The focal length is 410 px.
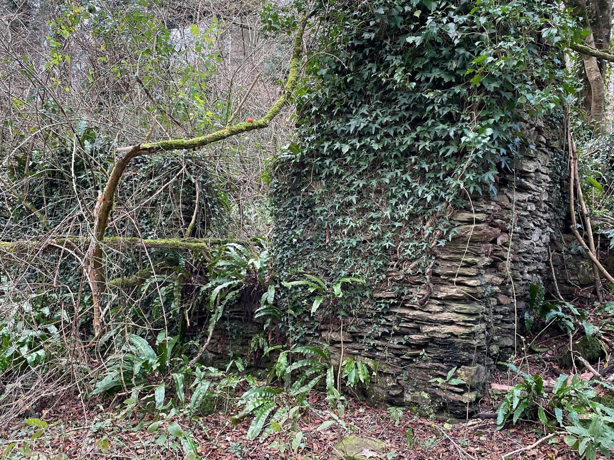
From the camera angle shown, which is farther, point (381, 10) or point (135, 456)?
point (381, 10)

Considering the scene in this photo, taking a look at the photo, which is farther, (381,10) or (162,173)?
(162,173)

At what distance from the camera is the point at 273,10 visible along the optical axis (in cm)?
533

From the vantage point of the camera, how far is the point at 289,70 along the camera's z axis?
4.96m

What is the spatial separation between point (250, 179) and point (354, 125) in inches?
103

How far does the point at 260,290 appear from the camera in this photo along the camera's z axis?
4.79 metres

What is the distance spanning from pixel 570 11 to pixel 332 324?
12.9ft

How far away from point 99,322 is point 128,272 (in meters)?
1.55

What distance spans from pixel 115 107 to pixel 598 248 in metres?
6.86

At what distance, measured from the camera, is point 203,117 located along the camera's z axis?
5.57 metres

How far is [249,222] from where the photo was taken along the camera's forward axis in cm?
638

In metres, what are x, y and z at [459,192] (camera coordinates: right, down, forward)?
(1.42, -0.35, 3.87)

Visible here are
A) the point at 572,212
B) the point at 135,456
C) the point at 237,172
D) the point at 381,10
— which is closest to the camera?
the point at 135,456

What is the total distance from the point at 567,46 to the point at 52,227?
677 cm

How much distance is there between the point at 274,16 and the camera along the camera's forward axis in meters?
5.25

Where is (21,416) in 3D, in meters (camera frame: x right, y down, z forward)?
(-2.89, 1.89, 4.12)

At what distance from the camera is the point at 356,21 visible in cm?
420

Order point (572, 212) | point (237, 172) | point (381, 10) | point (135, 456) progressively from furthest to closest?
point (237, 172) → point (572, 212) → point (381, 10) → point (135, 456)

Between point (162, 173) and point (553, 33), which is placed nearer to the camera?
point (553, 33)

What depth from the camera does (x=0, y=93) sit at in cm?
635

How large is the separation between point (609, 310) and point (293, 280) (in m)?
3.50

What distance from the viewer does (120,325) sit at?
4701mm

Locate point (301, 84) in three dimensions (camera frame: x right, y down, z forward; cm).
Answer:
(-7, -171, 484)
